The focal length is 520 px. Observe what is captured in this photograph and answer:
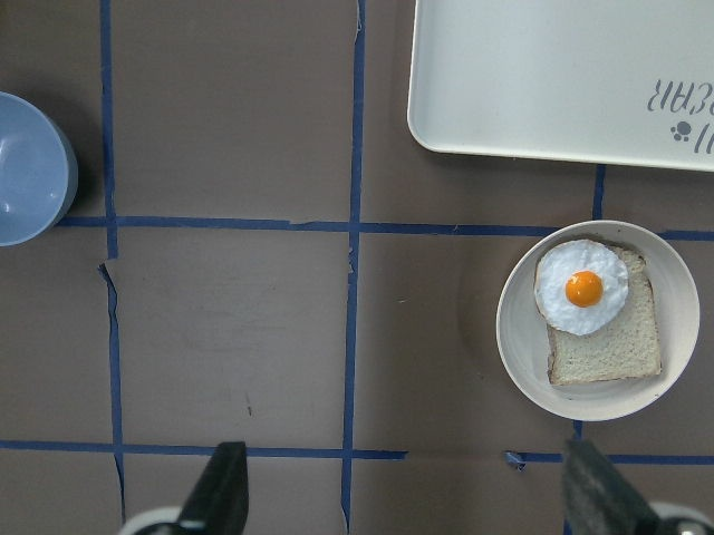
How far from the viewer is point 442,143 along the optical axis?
0.50 m

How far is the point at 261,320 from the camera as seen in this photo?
1.728 ft

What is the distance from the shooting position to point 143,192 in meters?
0.51

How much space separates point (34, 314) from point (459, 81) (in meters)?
0.48

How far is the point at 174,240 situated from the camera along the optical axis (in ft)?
1.69

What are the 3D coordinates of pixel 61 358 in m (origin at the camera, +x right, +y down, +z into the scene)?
(-0.306, 0.091, 0.530)

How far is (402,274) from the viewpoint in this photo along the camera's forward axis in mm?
522

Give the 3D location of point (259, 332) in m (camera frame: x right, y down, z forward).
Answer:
(-0.103, 0.065, 0.528)

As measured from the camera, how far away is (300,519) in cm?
55.5

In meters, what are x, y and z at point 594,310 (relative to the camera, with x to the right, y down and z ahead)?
(0.226, 0.039, 0.500)

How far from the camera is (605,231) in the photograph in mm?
501

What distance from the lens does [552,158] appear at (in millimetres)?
498

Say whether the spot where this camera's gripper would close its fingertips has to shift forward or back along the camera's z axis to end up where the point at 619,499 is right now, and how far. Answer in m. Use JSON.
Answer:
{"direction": "back", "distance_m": 0.047}

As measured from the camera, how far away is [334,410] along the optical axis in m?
0.54

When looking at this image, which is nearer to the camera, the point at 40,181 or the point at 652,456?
the point at 40,181

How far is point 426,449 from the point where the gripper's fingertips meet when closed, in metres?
0.41

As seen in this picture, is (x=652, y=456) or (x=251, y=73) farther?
(x=652, y=456)

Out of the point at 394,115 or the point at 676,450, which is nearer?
the point at 394,115

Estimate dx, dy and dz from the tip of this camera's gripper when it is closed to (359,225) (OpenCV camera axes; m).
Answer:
(-0.013, -0.101, 0.355)

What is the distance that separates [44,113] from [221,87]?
17.4 cm

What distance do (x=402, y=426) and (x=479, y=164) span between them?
280mm

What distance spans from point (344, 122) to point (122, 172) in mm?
223

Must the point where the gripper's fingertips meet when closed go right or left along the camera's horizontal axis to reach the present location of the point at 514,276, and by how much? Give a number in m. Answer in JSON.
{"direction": "right", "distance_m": 0.137}

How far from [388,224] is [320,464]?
0.861 feet

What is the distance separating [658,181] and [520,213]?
0.462ft
